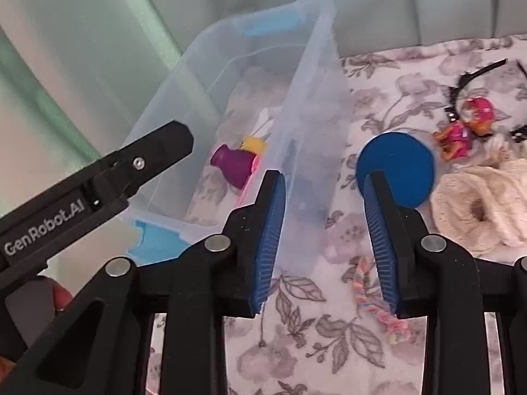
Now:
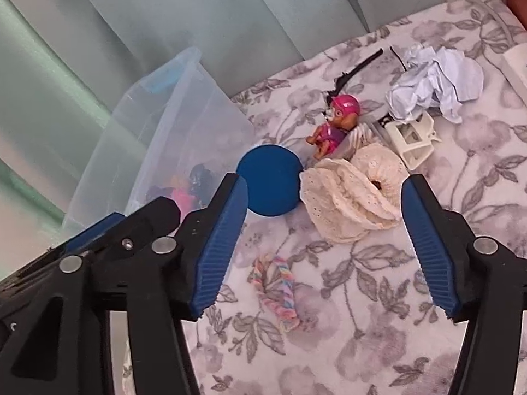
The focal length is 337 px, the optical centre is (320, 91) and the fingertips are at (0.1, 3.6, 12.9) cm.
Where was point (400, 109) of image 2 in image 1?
out of view
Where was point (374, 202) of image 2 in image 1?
out of view
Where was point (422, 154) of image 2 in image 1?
out of view
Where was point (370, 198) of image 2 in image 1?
[525, 217]
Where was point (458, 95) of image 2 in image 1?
out of view
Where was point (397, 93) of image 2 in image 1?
out of view
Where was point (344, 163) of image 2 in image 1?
[504, 174]
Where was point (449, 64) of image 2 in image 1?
out of view
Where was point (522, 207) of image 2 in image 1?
out of view
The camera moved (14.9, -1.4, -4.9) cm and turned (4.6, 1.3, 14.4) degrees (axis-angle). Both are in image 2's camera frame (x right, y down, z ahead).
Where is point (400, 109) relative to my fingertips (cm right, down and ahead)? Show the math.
In image 1: out of view, so can't triangulate
Estimated depth ≈ 32.7 cm
Right of the camera ≈ 8.0 cm
Down from the camera ≈ 1.8 cm
From the fingertips = (right, down, depth) - fingertips = (8.0, 1.8, 32.7) - (0.1, 3.6, 12.9) = (7.9, -1.8, 19.8) cm
Between the fingers? no
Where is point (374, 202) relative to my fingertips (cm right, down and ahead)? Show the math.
In image 1: out of view, so can't triangulate
Estimated depth ≈ 27.8 cm
Right of the camera ≈ 4.7 cm
Down from the camera ≈ 9.6 cm
From the fingertips = (right, down, depth) - fingertips = (4.7, 9.6, 27.8) - (0.1, 3.6, 12.9) = (4.6, 6.0, 14.9) cm
Between the fingers? no
